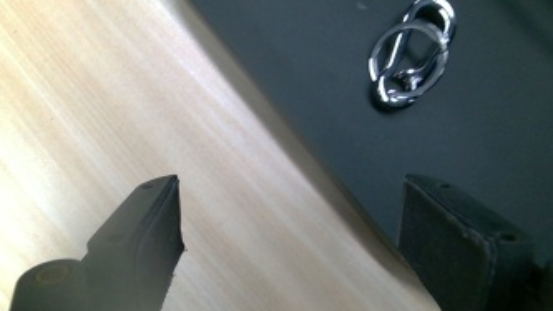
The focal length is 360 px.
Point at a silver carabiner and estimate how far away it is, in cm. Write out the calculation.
Pixel: (414, 80)
Opposite edges: (373, 94), (455, 13)
Span in pixels = √((455 − 373)² + (94 − 13)²) = 115 px
Real span ≈ 4.9 cm
Depth = focal length × real span / span in pixels = 360 × 4.9 / 115 = 15.3 cm
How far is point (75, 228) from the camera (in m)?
0.17
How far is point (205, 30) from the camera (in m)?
0.16
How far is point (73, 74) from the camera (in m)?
0.17
